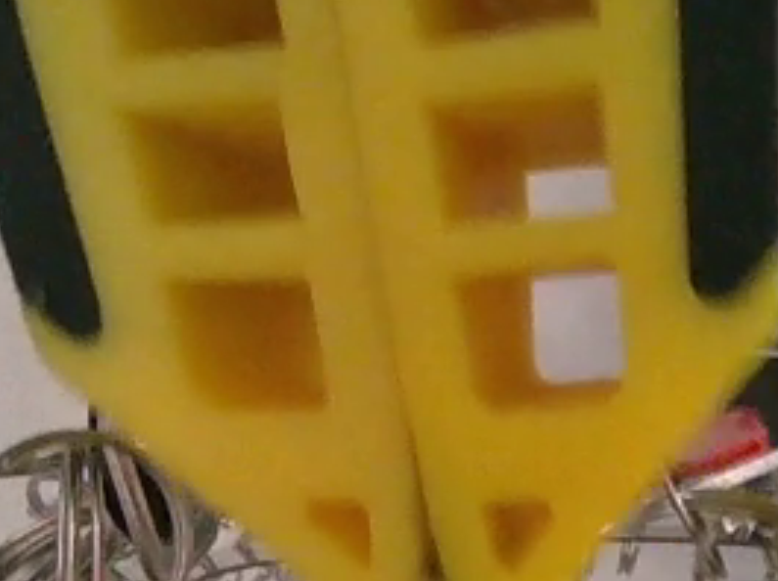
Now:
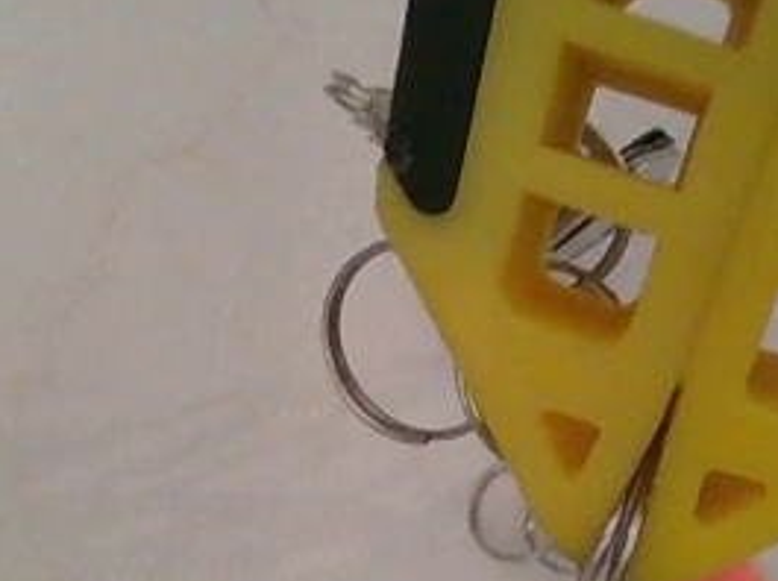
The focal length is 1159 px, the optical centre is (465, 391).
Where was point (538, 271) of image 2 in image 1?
moved
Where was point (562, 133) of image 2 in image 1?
moved
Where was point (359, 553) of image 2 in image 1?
hidden
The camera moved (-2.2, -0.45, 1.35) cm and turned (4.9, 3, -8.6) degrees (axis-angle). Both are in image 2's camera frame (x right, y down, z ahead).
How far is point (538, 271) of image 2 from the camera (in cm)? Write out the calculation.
Match in image 1: it moved, so can't triangulate
Depth ≈ 9.2 cm
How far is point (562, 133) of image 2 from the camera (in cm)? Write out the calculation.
Match in image 1: it moved, so can't triangulate
Depth ≈ 8.5 cm
